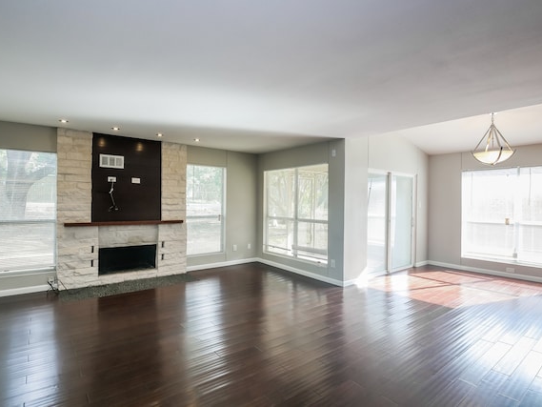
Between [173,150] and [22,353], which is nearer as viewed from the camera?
[22,353]

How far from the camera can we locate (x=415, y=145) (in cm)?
667

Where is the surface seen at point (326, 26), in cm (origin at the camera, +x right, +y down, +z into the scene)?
(33, -108, 183)

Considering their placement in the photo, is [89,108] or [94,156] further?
[94,156]

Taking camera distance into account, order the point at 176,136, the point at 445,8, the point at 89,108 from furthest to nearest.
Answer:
the point at 176,136
the point at 89,108
the point at 445,8

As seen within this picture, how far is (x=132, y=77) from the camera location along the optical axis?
2.61 meters

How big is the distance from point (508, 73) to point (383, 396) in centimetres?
273

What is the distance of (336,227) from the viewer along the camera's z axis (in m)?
5.22

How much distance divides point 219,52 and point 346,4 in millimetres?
954

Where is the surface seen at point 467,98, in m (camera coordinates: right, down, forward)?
(1.98, -1.06, 3.10)

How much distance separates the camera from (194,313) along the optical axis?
3779mm

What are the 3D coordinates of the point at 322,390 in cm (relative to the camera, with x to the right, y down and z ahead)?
(39, 142, 229)

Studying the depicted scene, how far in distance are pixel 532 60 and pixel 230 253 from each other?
5613 mm

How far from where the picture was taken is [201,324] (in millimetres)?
3433

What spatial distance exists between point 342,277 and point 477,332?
6.67ft

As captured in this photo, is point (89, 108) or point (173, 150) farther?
point (173, 150)

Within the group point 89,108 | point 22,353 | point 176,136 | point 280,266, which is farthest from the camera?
point 280,266

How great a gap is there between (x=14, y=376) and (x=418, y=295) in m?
5.00

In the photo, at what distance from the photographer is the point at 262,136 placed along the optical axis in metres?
5.04

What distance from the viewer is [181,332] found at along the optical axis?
3.22 meters

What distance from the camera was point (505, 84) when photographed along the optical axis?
2721 millimetres

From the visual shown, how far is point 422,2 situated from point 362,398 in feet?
8.40

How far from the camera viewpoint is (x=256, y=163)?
700 cm
